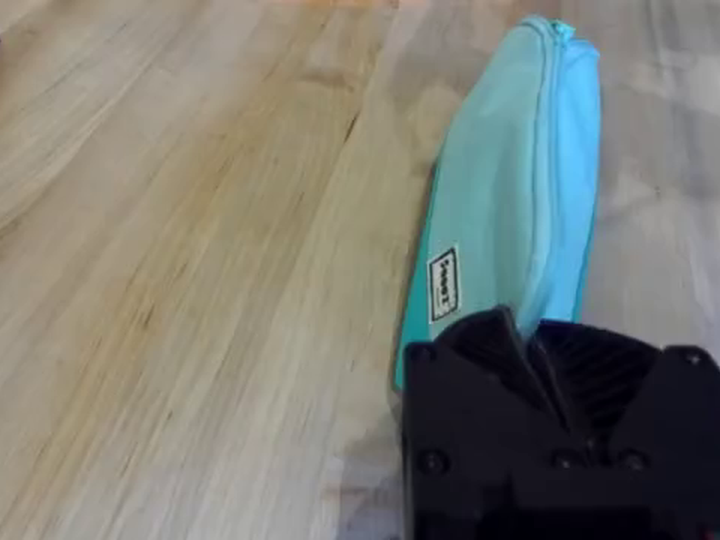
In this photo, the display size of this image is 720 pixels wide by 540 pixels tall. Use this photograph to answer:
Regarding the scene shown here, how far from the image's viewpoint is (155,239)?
290 mm

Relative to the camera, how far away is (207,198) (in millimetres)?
309

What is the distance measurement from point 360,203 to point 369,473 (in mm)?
153

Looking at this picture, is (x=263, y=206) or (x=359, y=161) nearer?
(x=263, y=206)

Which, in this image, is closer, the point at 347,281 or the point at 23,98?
the point at 347,281

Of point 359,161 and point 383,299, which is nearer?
point 383,299

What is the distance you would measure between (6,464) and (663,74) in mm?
510

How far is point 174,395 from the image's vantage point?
0.245 meters

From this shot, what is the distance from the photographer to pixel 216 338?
263 mm

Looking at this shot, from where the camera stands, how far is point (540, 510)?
9.0 centimetres

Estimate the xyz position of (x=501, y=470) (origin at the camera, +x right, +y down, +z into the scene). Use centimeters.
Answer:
(2.7, 3.8, 10.2)

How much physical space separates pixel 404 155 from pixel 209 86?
5.27 inches

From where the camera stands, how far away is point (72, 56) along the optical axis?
1.193ft

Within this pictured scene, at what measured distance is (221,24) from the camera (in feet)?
1.316

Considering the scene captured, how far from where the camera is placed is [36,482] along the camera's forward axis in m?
0.220

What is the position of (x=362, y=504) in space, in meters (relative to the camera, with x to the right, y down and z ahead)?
(0.001, 0.097, 0.226)

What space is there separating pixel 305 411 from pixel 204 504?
2.12 inches
